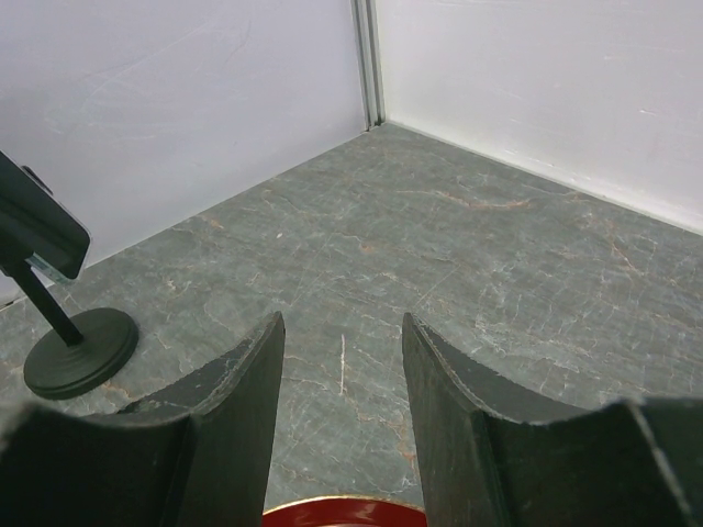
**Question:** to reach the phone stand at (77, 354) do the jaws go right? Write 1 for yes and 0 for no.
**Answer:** 0

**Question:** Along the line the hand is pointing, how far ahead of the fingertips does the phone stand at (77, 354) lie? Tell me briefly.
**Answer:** The phone stand at (77, 354) is 134 mm ahead.

